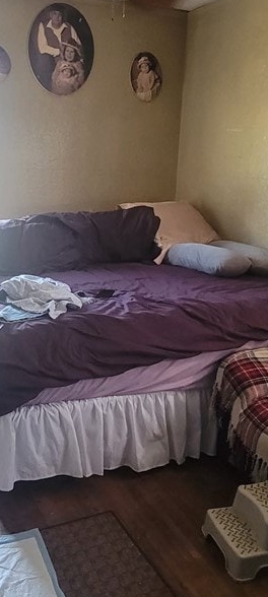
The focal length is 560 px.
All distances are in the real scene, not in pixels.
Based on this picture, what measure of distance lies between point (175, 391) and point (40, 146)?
2.14m

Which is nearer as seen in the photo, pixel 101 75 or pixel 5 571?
pixel 5 571

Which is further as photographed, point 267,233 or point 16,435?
point 267,233

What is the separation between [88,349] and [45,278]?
0.69 metres

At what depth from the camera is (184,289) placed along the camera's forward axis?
294cm

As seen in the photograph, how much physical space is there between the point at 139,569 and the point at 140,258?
214 centimetres

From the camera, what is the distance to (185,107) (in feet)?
13.9

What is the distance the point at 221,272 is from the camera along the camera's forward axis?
3.19 meters

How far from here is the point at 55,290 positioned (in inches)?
101

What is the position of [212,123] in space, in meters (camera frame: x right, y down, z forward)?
(0.54, -1.22, 3.94)

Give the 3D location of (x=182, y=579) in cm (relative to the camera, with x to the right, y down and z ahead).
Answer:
(16, 96, 191)

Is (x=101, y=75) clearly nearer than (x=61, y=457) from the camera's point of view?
No

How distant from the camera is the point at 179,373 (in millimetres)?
2538

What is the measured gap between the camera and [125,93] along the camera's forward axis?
406cm

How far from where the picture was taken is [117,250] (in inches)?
144

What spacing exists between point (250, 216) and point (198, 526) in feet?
6.88

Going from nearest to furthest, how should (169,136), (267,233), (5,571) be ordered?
1. (5,571)
2. (267,233)
3. (169,136)

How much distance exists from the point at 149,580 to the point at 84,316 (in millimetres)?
1041

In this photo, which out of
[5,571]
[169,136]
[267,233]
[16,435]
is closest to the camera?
[5,571]

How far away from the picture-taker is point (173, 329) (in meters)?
2.50

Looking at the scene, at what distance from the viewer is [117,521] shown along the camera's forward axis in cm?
219

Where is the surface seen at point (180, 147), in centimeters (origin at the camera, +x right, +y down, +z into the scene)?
(35, -116, 434)

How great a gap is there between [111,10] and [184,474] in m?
3.12
